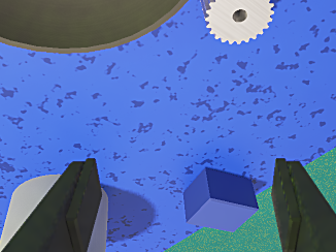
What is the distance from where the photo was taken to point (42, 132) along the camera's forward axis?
0.28m

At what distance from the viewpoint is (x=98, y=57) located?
23.5 cm

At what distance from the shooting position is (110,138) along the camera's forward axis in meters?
0.29

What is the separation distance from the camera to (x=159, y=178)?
33.0 cm

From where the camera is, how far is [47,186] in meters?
0.31

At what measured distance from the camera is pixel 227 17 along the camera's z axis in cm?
19.6
